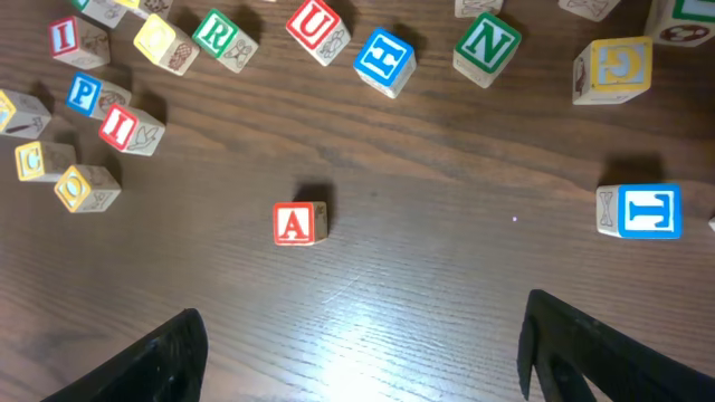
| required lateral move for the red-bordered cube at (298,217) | Left. |
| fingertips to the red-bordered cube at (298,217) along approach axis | 5.9 inches. |
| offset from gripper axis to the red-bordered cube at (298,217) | Left 1.5 inches, down 1.7 inches. |
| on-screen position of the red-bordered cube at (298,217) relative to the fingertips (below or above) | Above. |
